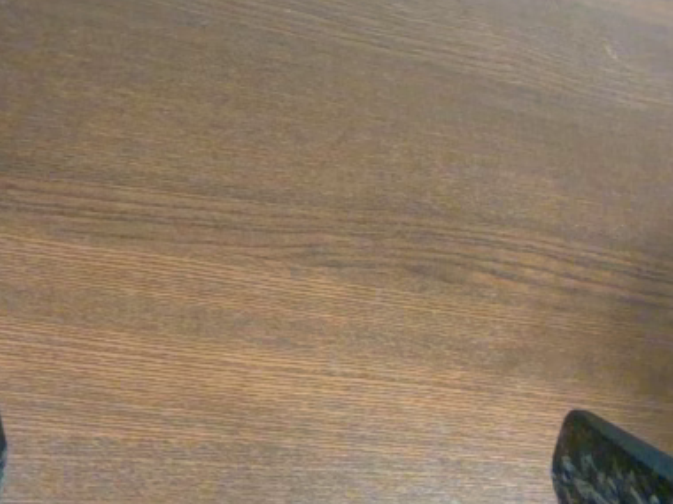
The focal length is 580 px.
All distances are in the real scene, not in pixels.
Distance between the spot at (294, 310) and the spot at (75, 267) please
~11.9 centimetres
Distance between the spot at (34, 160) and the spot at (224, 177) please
~10.6 centimetres
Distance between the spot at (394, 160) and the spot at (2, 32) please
~25.5 centimetres
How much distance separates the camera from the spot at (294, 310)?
~32.0 centimetres
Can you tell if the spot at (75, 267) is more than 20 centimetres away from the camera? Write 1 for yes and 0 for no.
1
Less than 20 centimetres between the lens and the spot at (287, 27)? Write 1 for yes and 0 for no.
0
